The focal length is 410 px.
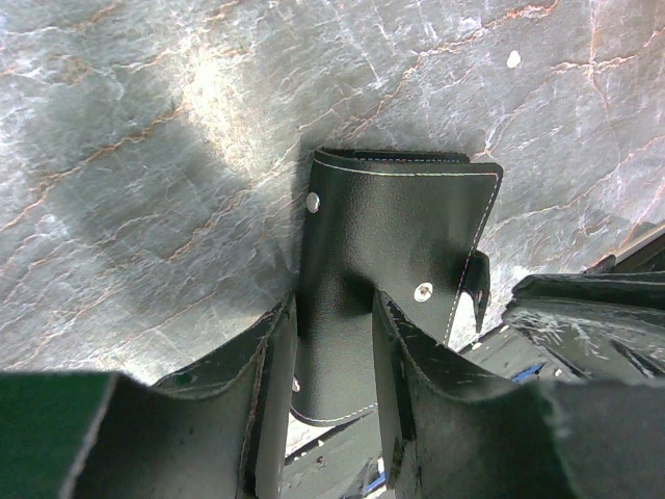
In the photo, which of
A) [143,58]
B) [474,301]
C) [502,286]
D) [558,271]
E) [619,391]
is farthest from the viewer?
[558,271]

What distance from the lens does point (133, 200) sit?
0.358 ft

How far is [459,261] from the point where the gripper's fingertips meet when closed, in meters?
0.06

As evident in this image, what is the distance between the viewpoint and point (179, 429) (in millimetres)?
46

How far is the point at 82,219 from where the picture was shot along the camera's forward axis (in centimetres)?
10.4

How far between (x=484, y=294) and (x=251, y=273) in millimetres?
95

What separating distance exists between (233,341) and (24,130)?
0.221ft

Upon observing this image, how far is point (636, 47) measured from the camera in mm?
201

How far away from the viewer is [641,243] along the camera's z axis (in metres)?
0.31

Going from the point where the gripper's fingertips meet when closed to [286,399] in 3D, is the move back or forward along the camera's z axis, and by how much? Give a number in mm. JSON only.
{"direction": "back", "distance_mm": 38}

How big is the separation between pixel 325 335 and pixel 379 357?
33 mm

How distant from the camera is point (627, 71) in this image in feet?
0.67

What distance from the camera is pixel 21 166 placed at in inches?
3.67

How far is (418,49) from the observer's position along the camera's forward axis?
0.446 feet

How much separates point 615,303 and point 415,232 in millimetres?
76

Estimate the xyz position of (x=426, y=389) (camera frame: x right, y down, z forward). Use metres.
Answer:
(0.014, 0.022, 0.066)

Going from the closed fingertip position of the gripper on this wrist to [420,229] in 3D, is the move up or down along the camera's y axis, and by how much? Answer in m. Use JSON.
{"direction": "up", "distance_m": 0.027}

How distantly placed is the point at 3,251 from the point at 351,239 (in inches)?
3.64

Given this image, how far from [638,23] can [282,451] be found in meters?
0.24

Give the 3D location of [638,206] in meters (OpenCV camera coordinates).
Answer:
(0.210, -0.031, 0.282)

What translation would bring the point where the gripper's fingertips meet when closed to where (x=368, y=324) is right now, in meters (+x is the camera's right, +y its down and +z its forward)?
(0.013, 0.008, 0.005)

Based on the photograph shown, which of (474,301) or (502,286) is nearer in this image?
(474,301)

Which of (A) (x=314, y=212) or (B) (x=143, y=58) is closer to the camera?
(B) (x=143, y=58)

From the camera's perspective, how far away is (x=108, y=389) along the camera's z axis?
1.29 inches

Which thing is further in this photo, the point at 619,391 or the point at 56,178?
the point at 56,178

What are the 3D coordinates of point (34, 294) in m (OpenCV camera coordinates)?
(-0.080, 0.012, 0.106)

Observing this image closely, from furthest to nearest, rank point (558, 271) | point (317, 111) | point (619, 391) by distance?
point (558, 271), point (317, 111), point (619, 391)
